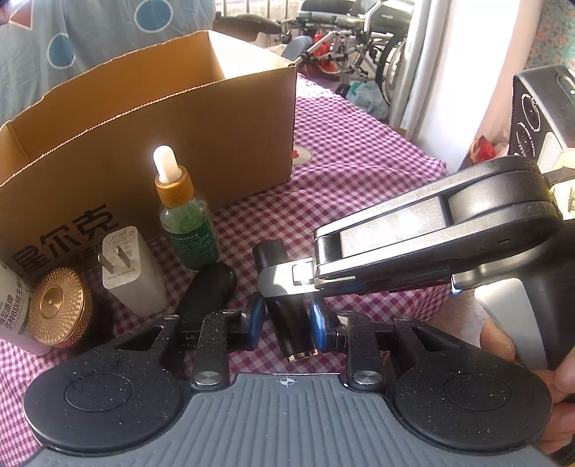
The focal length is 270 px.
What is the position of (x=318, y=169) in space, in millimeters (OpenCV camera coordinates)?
(27, -62, 239)

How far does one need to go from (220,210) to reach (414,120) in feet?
3.488

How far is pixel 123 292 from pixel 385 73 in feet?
4.226

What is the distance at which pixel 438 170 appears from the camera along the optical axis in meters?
0.252

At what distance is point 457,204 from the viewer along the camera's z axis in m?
0.061

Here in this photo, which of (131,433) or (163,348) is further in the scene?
(163,348)

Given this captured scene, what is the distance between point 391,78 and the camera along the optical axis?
0.987 meters

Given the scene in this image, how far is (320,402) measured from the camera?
0.053 meters

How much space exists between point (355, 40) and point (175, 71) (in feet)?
3.115

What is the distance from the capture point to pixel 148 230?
0.604 ft

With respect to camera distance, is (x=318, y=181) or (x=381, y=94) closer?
(x=318, y=181)

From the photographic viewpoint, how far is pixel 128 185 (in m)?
0.147

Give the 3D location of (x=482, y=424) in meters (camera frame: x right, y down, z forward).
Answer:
(0.042, 0.040, 0.036)

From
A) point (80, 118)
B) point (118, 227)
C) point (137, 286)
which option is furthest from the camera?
point (80, 118)

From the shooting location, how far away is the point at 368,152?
0.876ft

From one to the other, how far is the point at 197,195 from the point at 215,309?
0.222 feet

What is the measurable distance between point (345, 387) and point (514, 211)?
6.1 cm

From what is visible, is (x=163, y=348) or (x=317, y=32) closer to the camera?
(x=163, y=348)

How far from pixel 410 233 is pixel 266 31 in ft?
4.030

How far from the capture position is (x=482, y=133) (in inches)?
32.20

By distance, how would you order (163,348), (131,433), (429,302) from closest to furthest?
(131,433) < (163,348) < (429,302)

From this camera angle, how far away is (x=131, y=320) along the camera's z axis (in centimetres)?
15.4

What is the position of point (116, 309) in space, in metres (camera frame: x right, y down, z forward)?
(-0.121, 0.051, 0.157)
